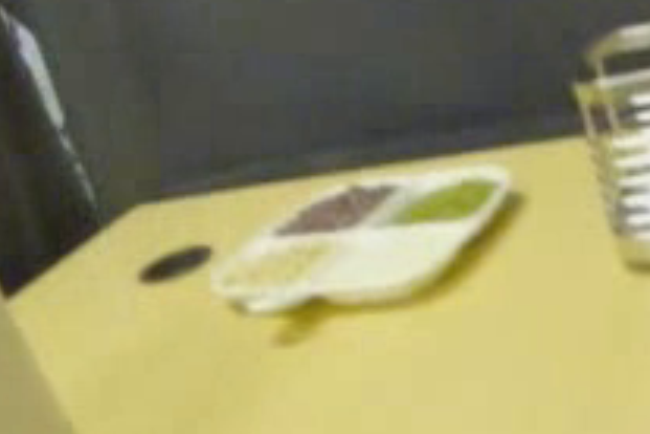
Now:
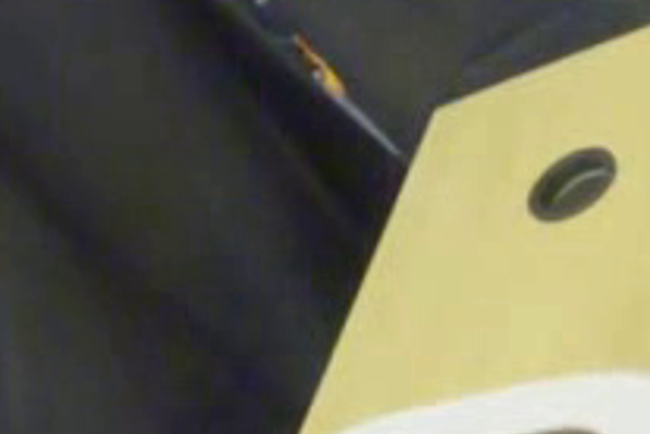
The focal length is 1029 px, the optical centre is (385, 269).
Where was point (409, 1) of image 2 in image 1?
[148, 121]
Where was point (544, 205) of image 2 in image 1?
[151, 274]
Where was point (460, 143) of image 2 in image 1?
[134, 228]
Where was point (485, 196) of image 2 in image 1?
[123, 262]
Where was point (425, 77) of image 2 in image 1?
[138, 181]
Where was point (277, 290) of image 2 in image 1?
out of view
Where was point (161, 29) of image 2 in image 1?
out of view
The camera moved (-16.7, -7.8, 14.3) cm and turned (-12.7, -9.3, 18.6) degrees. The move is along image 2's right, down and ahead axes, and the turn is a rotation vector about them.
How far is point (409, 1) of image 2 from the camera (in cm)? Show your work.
Same point in image 1: (148, 121)
Lens distortion: too large to triangulate
Depth ≈ 82.3 cm
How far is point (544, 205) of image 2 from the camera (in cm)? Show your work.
Same point in image 1: (151, 274)
Lens distortion: too large to triangulate
Depth ≈ 59.0 cm
